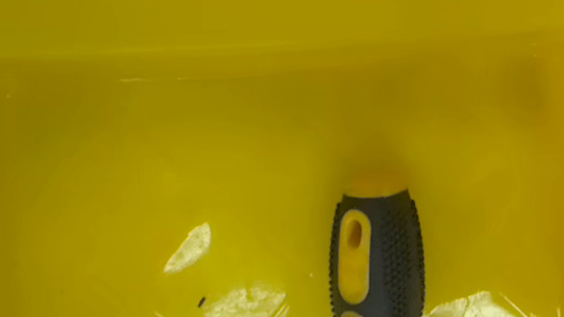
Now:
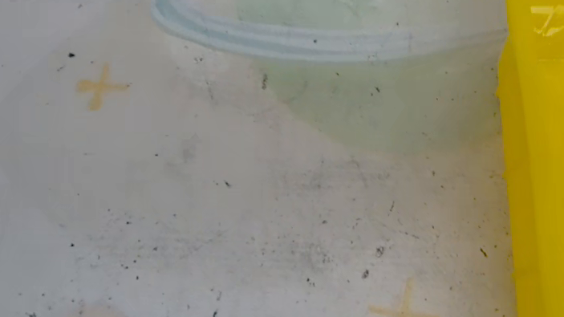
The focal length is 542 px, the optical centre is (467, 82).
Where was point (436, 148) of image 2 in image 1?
out of view
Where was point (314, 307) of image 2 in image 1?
out of view
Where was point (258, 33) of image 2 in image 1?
out of view
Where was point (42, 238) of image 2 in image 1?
out of view
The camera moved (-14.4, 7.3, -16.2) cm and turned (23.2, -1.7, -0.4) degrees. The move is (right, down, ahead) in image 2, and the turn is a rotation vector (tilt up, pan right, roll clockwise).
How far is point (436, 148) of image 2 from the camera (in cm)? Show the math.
Match in image 1: out of view, so can't triangulate
Depth by eye ≈ 28.6 cm
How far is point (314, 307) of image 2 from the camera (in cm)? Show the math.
Match in image 1: out of view, so can't triangulate
Depth by eye ≈ 24.9 cm
